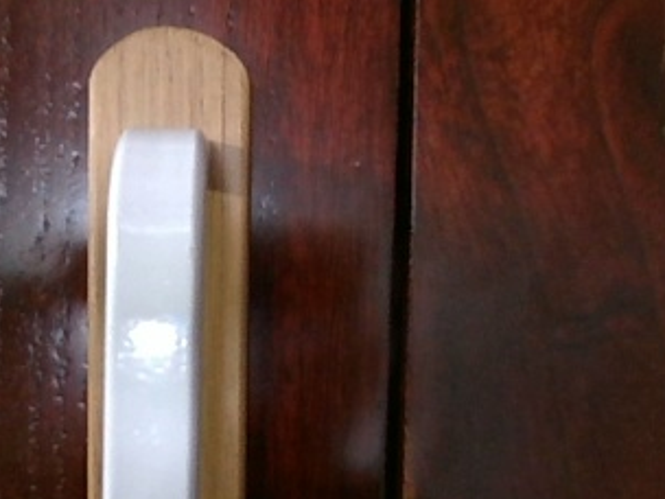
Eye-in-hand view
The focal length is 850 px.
Distance of the white loop handle seen at 156,403 from the lens in inches? Answer: 4.9 inches
How far would I have to move to get from the point at 442,425 to the point at 497,375 in a straight line in inches? Answer: 0.5 inches
